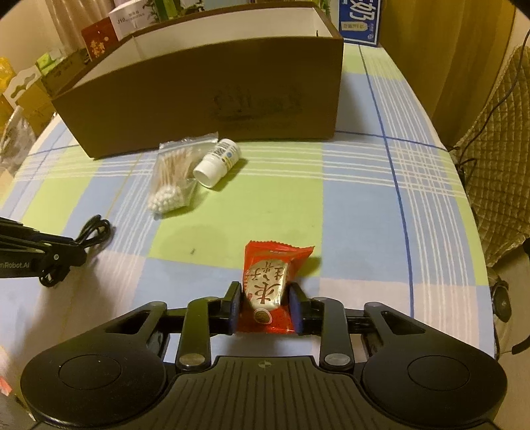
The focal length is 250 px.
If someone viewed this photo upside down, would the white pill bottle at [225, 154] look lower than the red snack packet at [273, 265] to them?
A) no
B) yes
B) yes
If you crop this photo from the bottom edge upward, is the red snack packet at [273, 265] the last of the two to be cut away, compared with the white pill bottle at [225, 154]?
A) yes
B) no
B) no
